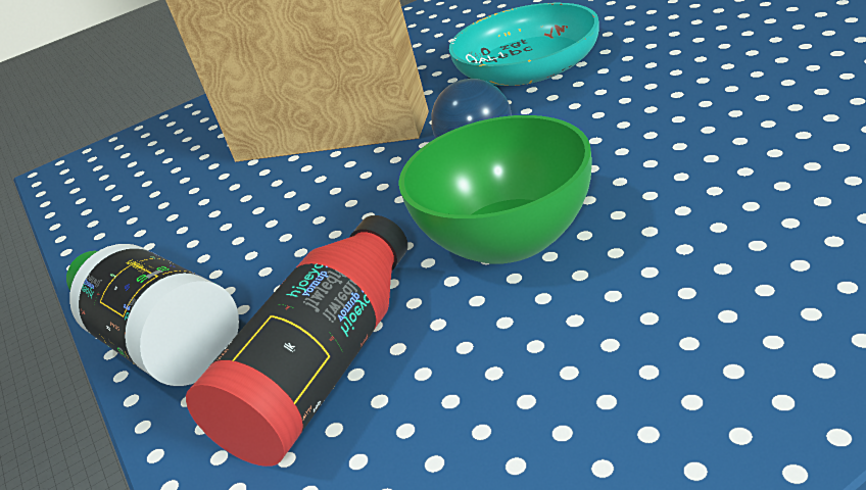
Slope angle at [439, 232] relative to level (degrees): 78
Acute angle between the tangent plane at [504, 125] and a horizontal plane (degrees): 86
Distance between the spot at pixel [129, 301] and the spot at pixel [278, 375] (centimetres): 10.6
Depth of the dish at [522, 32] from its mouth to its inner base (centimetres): 2.3
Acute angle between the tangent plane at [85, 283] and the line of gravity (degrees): 54
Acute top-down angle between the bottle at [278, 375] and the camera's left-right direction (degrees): 64
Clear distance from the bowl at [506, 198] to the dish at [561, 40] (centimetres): 12.6
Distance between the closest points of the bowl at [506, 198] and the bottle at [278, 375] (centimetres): 0.9
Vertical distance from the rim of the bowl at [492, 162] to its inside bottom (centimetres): 4.4
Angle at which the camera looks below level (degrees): 34
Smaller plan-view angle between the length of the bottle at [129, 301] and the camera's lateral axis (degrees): 42
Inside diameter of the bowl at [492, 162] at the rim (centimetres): 10.0
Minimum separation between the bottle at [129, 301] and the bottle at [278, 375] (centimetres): 2.9
